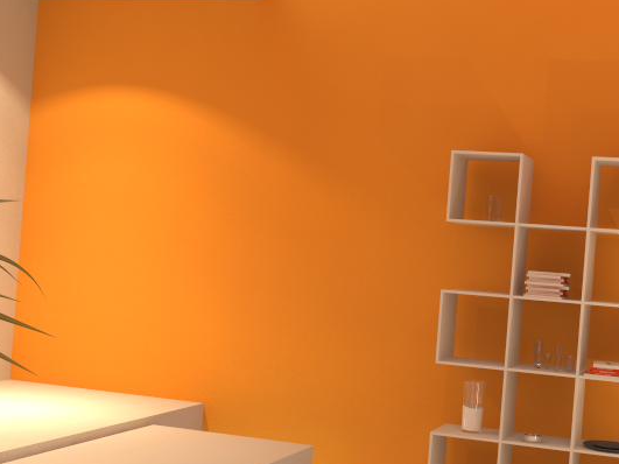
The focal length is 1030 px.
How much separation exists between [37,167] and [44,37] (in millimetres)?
879

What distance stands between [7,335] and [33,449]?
7.35 feet

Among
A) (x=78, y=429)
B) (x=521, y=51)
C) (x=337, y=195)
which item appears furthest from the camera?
(x=337, y=195)

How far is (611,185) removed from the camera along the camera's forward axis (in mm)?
5807

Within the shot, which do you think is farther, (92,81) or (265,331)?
(92,81)

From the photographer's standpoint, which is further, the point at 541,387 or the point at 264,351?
the point at 264,351

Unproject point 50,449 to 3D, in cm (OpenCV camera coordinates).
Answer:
(-127, 108, 525)

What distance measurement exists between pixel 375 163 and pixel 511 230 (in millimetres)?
940

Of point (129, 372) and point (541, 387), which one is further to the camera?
point (129, 372)

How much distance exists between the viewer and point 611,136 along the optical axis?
5820 millimetres

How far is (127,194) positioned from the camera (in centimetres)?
699

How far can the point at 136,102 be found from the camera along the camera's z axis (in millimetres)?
6996

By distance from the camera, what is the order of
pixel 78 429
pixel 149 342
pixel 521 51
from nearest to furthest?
pixel 78 429, pixel 521 51, pixel 149 342

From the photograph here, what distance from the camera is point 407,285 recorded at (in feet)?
20.5

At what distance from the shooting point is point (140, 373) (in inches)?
271

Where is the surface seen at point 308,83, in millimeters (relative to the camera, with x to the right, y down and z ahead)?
(-2, -930, 6543)

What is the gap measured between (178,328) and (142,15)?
2.07 meters

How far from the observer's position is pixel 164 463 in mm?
5074

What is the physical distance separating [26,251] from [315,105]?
2.28 m

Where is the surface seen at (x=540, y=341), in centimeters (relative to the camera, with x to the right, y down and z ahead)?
(129, 61, 570)

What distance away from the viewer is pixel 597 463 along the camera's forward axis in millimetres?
5765

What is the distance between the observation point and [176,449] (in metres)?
5.43

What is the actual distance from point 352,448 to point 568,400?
137 centimetres
